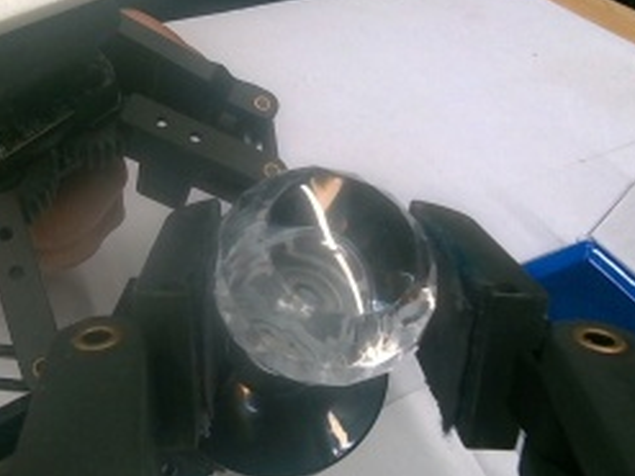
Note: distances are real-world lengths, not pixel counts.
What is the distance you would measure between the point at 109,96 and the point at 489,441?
0.12 meters

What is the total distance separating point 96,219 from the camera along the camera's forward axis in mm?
178

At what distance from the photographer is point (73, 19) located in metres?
0.13

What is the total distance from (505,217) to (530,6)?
11.02 inches

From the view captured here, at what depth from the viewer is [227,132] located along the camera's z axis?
16.5cm

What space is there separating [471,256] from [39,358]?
0.09m

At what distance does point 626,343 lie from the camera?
0.07 metres

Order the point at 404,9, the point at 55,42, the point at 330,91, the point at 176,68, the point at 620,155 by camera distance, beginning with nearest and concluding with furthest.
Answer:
the point at 55,42 → the point at 176,68 → the point at 620,155 → the point at 330,91 → the point at 404,9

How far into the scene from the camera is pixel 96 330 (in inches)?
2.73

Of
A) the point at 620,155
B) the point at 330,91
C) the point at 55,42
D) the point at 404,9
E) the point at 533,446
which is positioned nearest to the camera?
the point at 533,446

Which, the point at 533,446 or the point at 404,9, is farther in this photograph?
the point at 404,9

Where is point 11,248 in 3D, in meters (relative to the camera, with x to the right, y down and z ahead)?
(-0.072, 0.002, 0.126)

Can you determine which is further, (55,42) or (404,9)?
(404,9)

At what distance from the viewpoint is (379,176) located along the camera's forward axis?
31.8 cm

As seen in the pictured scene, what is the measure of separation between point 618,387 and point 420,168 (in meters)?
0.27

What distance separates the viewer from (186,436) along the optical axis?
3.03 inches

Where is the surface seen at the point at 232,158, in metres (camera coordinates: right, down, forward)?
(-0.024, -0.022, 0.155)

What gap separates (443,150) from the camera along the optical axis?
0.34m

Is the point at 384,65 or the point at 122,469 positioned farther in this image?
the point at 384,65

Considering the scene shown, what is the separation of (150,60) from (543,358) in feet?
0.42

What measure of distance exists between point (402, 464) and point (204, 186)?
4.78 inches

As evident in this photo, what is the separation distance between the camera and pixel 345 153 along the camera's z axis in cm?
33.0

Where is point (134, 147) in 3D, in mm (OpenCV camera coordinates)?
(-52, -25, 154)
